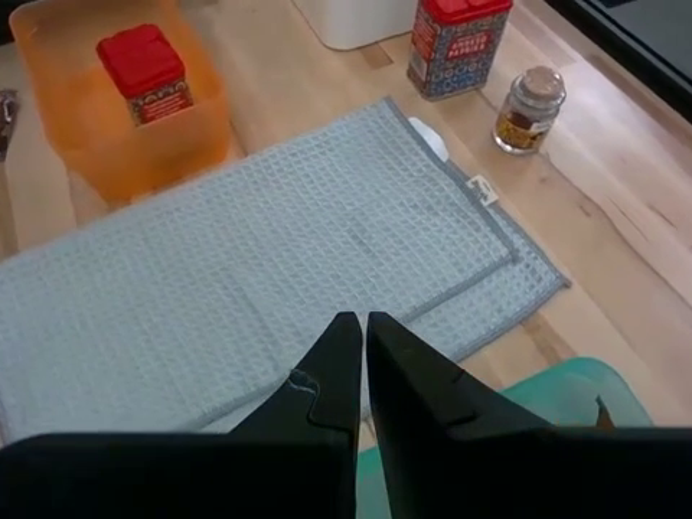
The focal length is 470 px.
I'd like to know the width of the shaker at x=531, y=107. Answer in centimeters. Approximately 4.1 cm.
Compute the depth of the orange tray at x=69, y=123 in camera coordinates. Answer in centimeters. About 40.7 cm from the camera.
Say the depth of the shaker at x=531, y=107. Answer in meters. 0.345 m or so.
